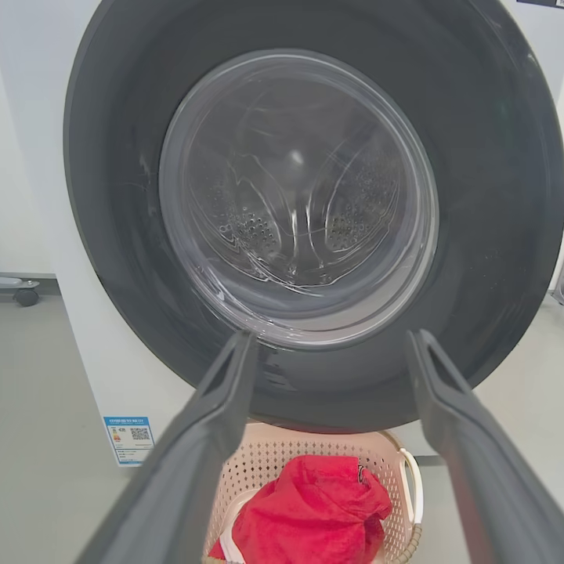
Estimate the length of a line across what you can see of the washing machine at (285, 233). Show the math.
True size ≈ 45.2 cm
Endpoints: (49, 233), (561, 233)
Size in the image = 561 − 49 = 512 px
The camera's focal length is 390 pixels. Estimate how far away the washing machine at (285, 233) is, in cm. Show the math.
Distance = focal length × true size ÷ size in the image = 390 × 45.2 ÷ 512 = 34.4 cm
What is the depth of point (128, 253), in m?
0.38
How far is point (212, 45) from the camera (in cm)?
29.1
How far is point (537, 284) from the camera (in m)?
0.28
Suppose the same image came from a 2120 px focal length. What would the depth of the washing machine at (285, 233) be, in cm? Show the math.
Distance = focal length × true size ÷ size in the image = 2120 × 45.2 ÷ 512 = 187.2 cm
